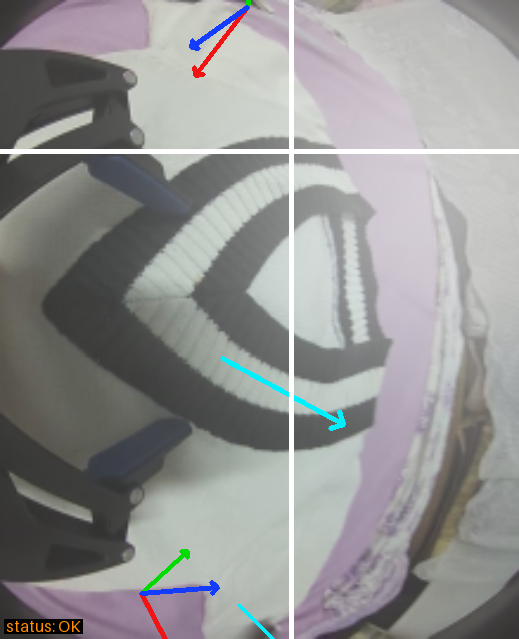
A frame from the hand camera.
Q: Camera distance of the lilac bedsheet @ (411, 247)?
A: Approximately 24.3 centimeters.
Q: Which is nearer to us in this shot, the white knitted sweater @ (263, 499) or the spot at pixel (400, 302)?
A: The white knitted sweater @ (263, 499).
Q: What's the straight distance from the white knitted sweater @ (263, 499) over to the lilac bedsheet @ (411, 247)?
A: Approximately 29.0 centimeters.
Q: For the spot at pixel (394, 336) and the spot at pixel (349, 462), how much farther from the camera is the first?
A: Approximately 4.9 centimeters.
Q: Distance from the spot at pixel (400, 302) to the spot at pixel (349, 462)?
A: Approximately 16.0 centimeters.
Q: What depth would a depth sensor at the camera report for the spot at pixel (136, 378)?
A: Approximately 8.9 centimeters.
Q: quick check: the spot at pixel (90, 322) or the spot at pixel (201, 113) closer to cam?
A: The spot at pixel (90, 322).
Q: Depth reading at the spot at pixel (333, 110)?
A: Approximately 18.8 centimeters.
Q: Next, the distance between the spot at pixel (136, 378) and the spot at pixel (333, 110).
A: Approximately 29.8 centimeters.
